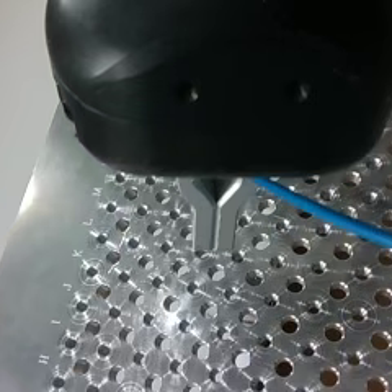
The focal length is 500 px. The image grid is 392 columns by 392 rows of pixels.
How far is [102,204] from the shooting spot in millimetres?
293

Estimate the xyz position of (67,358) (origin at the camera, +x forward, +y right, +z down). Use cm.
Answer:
(25.8, -6.8, 8.6)

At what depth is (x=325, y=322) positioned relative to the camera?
9.27 inches

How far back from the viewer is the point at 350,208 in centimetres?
25.4

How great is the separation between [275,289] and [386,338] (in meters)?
0.05

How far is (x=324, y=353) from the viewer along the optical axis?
230mm

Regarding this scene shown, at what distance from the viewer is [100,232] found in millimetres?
286

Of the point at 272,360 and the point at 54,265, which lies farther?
the point at 54,265

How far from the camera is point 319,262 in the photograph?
9.76 inches

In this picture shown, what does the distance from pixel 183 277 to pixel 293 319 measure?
2.36 inches

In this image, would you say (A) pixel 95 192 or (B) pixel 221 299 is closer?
(B) pixel 221 299

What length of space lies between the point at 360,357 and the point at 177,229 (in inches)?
4.36

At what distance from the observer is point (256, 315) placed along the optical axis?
0.24 metres

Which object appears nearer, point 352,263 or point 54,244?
point 352,263

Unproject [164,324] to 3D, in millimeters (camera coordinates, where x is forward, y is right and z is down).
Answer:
(254, -16, 66)

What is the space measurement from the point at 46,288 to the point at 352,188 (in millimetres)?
175

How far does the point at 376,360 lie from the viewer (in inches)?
8.81

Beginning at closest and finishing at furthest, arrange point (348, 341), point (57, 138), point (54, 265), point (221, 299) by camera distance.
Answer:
1. point (348, 341)
2. point (221, 299)
3. point (54, 265)
4. point (57, 138)

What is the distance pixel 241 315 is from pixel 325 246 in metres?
0.06

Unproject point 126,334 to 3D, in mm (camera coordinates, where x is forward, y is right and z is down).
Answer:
(257, -36, 72)

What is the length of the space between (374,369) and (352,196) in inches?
3.31

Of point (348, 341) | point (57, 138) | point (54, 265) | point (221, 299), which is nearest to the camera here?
point (348, 341)

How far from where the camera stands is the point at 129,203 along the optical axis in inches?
11.37
